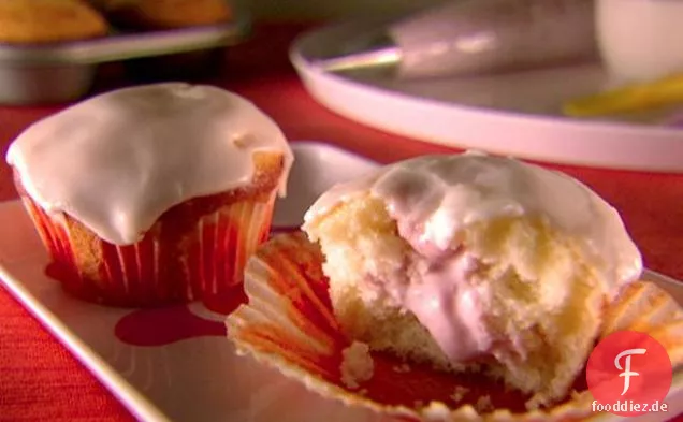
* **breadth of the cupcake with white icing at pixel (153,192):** 6.6 centimetres
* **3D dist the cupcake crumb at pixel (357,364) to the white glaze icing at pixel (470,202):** 4.8 centimetres
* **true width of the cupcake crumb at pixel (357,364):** 0.7 centimetres
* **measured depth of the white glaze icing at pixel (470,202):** 33.0 centimetres
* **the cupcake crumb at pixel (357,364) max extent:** 1.0 centimetres
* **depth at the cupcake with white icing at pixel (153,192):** 37.7 centimetres
